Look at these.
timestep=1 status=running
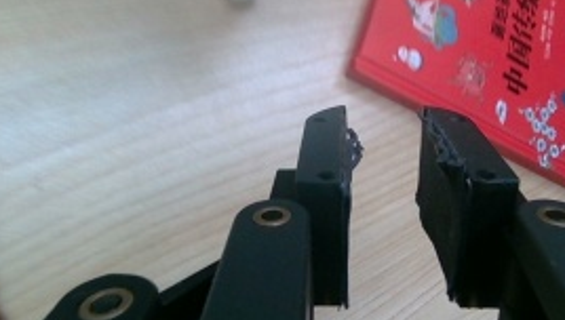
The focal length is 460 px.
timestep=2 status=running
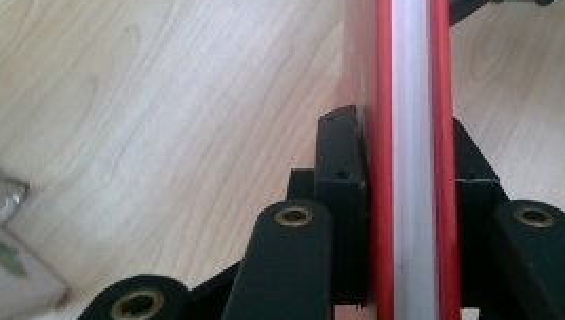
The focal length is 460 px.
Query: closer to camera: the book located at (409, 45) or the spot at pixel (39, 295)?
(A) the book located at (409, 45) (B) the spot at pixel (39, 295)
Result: (A)
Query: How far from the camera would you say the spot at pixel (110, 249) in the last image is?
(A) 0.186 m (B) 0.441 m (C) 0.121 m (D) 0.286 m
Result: (D)
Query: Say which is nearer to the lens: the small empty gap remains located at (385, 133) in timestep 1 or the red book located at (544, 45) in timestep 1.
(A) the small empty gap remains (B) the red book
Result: (A)
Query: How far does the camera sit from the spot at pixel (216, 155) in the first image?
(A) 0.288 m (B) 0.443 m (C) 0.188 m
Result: (C)
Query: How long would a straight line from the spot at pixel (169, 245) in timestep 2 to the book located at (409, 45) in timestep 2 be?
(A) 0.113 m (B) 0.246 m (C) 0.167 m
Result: (B)
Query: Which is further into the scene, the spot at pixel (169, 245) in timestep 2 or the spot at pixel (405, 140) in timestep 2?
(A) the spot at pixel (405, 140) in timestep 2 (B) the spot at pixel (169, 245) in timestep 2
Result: (B)
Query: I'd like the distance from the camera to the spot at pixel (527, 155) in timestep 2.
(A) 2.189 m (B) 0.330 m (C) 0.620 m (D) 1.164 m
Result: (B)
